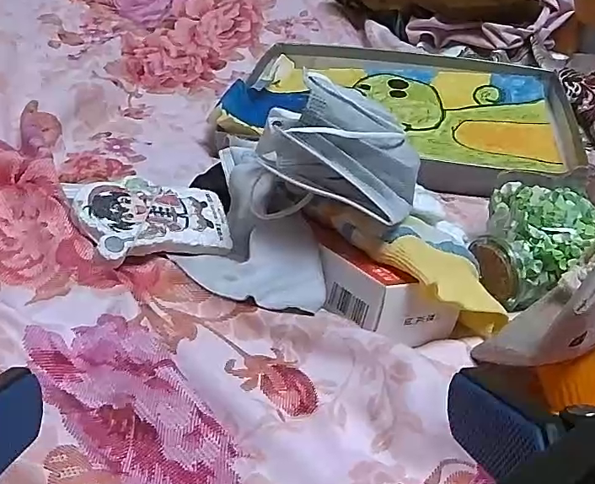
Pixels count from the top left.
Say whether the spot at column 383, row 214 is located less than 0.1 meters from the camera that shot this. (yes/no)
No.

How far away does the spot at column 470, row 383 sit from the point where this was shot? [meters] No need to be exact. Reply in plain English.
Somewhere near 0.13 meters.

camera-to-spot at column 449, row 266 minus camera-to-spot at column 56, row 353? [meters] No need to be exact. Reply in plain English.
About 0.09 meters further away.

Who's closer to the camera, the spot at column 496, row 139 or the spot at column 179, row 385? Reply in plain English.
That would be the spot at column 179, row 385.

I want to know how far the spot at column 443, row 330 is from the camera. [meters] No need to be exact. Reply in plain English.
Looks like 0.37 meters.

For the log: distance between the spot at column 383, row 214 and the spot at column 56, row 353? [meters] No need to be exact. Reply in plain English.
Somewhere around 0.18 meters.

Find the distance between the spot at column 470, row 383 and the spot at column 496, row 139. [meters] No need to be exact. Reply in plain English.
Around 0.56 meters, point to point.

